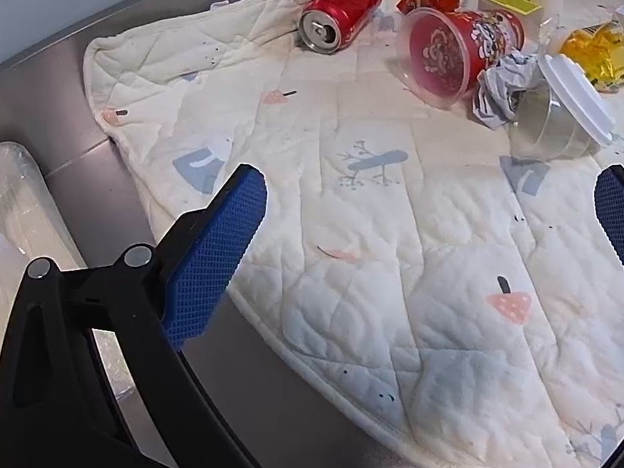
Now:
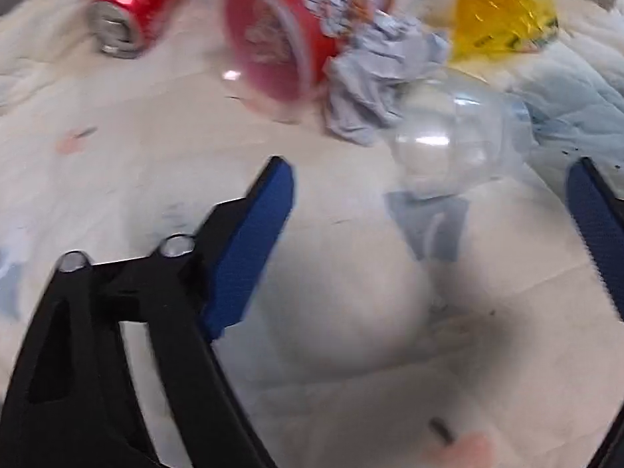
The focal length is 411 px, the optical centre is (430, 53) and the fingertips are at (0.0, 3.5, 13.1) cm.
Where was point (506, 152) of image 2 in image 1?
[578, 145]
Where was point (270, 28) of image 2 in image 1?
[438, 51]
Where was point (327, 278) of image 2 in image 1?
[456, 192]
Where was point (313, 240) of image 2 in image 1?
[450, 172]
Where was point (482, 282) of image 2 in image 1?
[548, 210]
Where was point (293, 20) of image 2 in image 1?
[464, 44]
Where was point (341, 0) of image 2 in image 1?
[491, 38]
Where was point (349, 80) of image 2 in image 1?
[491, 84]
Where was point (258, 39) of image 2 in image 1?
[429, 56]
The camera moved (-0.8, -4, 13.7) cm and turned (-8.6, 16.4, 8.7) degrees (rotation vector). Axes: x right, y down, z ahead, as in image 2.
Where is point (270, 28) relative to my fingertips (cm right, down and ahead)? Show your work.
Same point in image 1: (438, 51)
Lens distortion: too large to triangulate
Depth ≈ 24.3 cm
Right of the camera ≈ -10.0 cm
Down from the camera ≈ -1.6 cm
Offset = (right, down, depth) − fingertips = (-10.0, -1.6, 24.3) − (0.0, 3.5, 13.1) = (-10.0, -5.1, 11.2) cm
Between the fingers? no
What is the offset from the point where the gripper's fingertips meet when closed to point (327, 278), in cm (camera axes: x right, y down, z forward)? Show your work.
Same point in image 1: (456, 192)
Lens distortion: too large to triangulate
Depth ≈ 15.8 cm
Right of the camera ≈ -4.5 cm
Down from the camera ≈ 9.9 cm
Offset = (right, down, depth) − fingertips = (-4.5, 9.9, 15.8) − (0.0, 3.5, 13.1) = (-4.5, 6.4, 2.7) cm
Between the fingers? no
